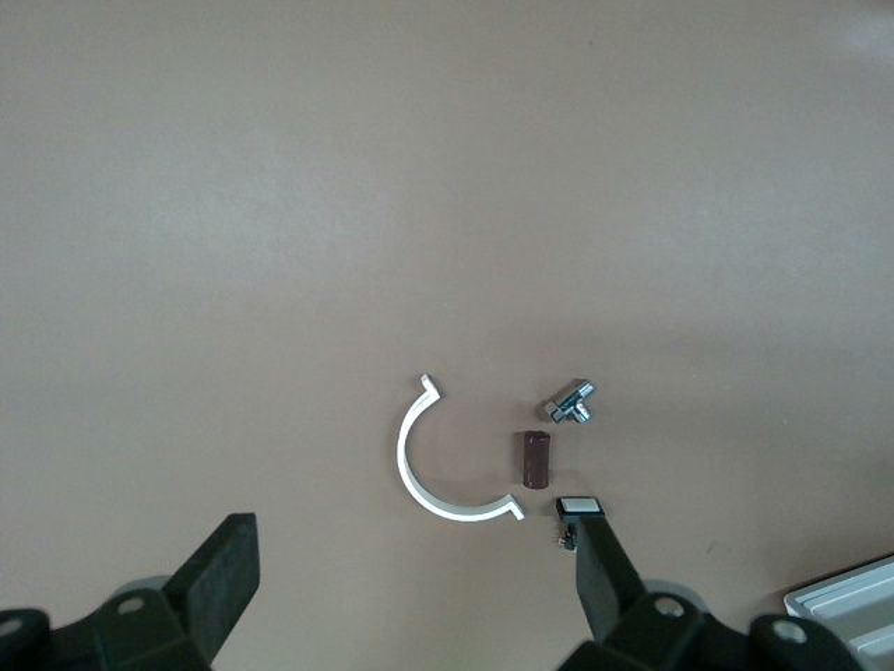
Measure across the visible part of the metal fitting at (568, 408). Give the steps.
True span: about 5.8 cm
Endpoints: (553, 421), (594, 389)
Span in pixels = sqrt((594 - 553)^2 + (421 - 389)^2) = 52 px
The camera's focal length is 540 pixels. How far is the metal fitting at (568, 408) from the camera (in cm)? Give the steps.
Depth = focal length * true span / span in pixels = 540 * 5.8 / 52 = 60.2 cm
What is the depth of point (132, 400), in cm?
61.2
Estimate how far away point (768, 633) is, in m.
0.10
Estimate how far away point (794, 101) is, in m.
0.59
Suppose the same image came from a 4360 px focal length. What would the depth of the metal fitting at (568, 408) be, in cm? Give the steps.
Depth = focal length * true span / span in pixels = 4360 * 5.8 / 52 = 486.3 cm
